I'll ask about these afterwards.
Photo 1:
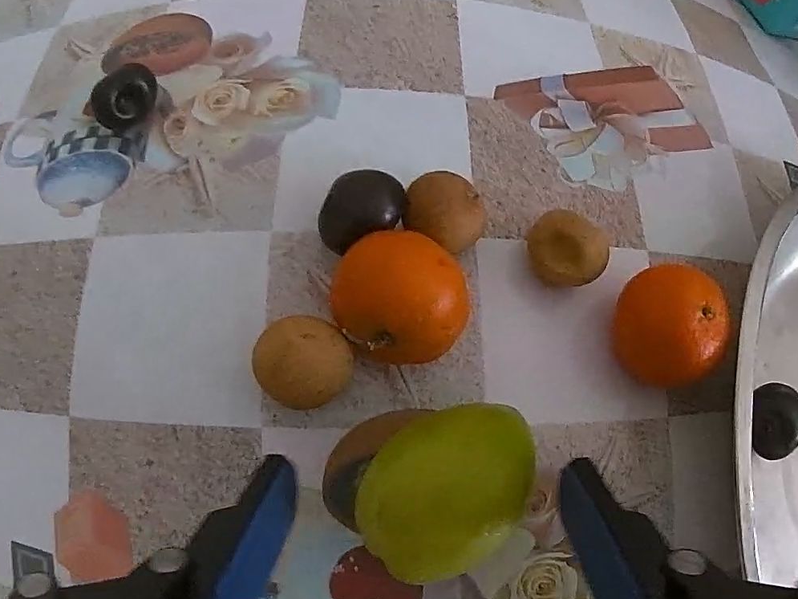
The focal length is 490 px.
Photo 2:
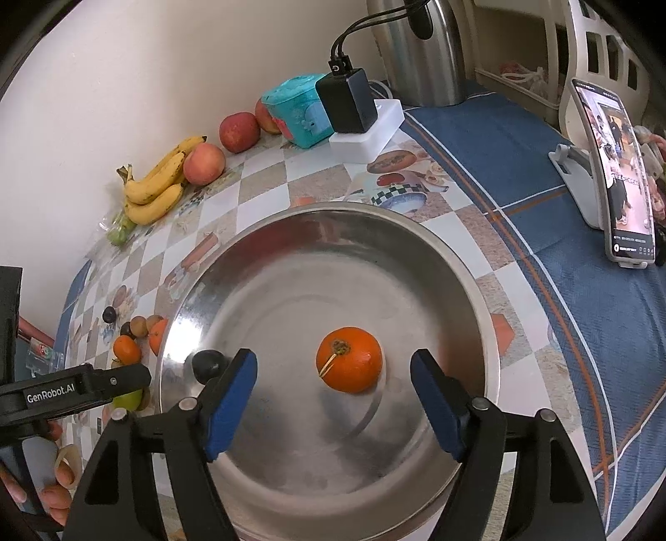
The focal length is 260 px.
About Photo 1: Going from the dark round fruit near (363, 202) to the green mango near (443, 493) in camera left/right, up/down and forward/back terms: 2 cm to the right, 7 cm down and 3 cm back.
